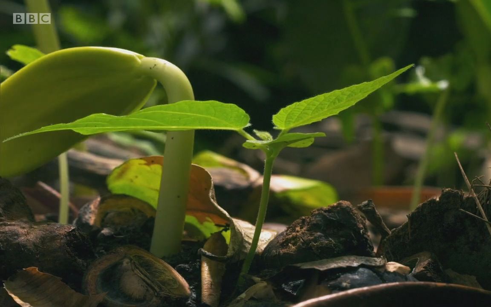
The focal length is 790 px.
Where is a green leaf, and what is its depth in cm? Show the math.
Location: (160, 120)
Opposite edges: (12, 137), (246, 114)
Span in pixels = sqrt((246 - 12)^2 + (137 - 114)^2) = 235 px
Real span ≈ 7.4 cm
Depth = focal length * real span / span in pixels = 790 * 7.4 / 235 = 24.9 cm
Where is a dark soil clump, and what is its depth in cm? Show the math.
Location: (321, 237)
Opposite edges: (263, 253), (366, 224)
Span in pixels = sqrt((366 - 263)^2 + (253 - 224)^2) = 107 px
Real span ≈ 3.7 cm
Depth = focal length * real span / span in pixels = 790 * 3.7 / 107 = 27.3 cm
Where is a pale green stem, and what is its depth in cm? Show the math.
Location: (171, 162)
Opposite edges: (170, 63), (171, 253)
Span in pixels = sqrt((171 - 170)^2 + (253 - 63)^2) = 190 px
Real span ≈ 7.0 cm
Depth = focal length * real span / span in pixels = 790 * 7.0 / 190 = 29.1 cm
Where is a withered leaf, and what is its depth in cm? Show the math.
Location: (197, 200)
Opposite edges: (119, 166), (267, 242)
Span in pixels = sqrt((267 - 119)^2 + (242 - 166)^2) = 166 px
Real span ≈ 6.6 cm
Depth = focal length * real span / span in pixels = 790 * 6.6 / 166 = 31.4 cm
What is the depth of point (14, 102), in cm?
30.4
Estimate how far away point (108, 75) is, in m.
0.297
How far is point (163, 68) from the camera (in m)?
0.291
